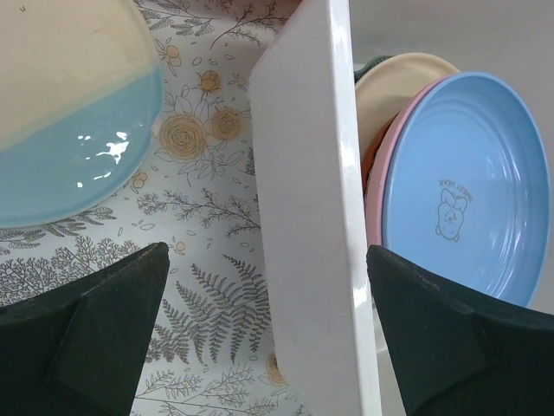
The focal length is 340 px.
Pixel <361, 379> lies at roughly 6.5 in from the camera.
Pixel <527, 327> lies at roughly 2.4 in from the camera.
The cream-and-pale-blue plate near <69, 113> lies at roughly 9.8 in from the camera.
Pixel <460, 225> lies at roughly 10.2 in from the camera.
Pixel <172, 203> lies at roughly 11.2 in from the camera.
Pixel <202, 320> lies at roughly 11.7 in from the camera.
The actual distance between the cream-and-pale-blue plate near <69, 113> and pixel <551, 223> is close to 15.9 in.
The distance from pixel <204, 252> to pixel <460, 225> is 8.3 in.
